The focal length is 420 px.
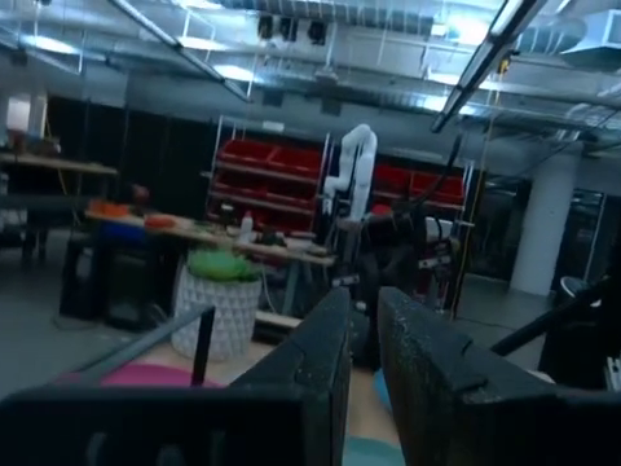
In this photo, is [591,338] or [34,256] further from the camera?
[34,256]

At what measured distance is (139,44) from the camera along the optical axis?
4486 mm

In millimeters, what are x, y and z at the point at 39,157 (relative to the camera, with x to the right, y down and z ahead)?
(-2253, -629, 3584)

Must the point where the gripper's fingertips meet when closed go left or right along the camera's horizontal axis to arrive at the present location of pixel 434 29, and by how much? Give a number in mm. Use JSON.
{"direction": "right", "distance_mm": 995}

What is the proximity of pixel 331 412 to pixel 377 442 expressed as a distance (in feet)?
1.580

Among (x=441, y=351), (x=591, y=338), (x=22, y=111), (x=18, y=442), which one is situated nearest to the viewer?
(x=18, y=442)

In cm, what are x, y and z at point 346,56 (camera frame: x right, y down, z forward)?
(36.9, -180.3, 427.3)

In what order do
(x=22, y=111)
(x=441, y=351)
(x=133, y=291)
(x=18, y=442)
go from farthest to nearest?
(x=22, y=111) > (x=133, y=291) > (x=441, y=351) > (x=18, y=442)

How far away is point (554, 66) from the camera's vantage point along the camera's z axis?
4.231 meters

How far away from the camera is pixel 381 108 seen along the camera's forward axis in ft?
15.346

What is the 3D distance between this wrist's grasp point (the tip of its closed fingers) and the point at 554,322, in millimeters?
725

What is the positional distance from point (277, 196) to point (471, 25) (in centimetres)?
244.7

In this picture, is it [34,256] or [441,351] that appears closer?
[441,351]

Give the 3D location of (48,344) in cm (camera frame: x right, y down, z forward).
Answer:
(-156.2, 67.0, 255.6)

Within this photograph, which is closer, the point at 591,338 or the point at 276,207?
the point at 591,338

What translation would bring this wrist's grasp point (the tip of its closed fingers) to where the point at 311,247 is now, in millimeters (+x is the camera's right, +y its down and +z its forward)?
(-5, 97, 3178)

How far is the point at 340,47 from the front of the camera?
14.001ft

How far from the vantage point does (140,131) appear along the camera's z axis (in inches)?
179.68

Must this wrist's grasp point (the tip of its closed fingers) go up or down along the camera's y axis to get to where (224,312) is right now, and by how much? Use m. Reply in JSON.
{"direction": "down", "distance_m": 0.104}

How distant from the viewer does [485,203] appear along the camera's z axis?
485.4 cm

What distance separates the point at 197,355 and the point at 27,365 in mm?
2453

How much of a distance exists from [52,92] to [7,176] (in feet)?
4.703

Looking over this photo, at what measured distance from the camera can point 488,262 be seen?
191.64 inches

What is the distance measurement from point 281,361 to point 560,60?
480.3 cm

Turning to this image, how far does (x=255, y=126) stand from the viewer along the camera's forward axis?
4.640m

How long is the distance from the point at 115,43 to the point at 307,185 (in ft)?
8.219

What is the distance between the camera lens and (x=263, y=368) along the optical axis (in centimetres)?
6.5
